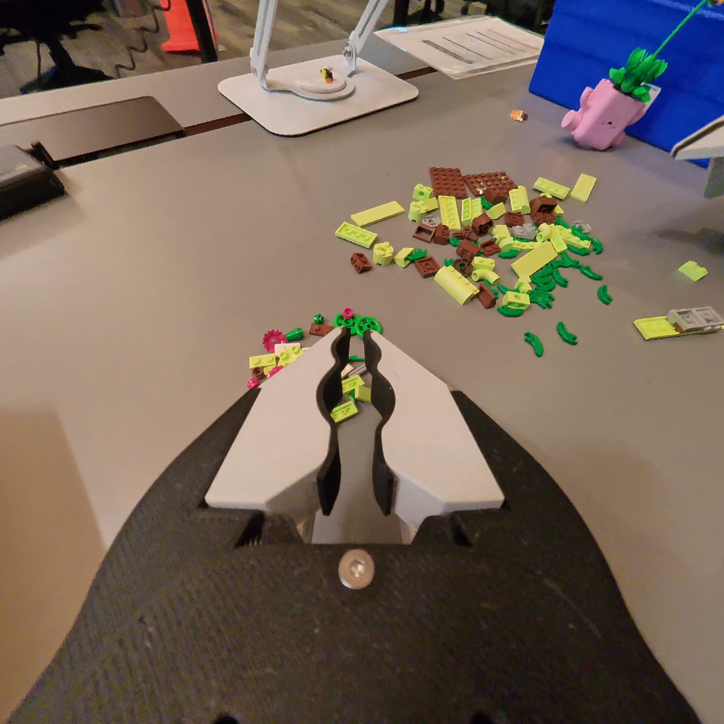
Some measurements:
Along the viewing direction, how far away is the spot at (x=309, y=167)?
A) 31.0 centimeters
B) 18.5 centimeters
A
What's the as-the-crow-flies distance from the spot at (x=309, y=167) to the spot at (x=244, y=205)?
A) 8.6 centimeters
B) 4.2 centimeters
A
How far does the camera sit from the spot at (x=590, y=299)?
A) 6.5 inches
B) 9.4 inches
B
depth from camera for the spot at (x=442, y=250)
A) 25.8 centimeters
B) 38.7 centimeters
A
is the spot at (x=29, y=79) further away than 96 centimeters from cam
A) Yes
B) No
A
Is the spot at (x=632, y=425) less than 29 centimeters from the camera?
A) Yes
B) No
A
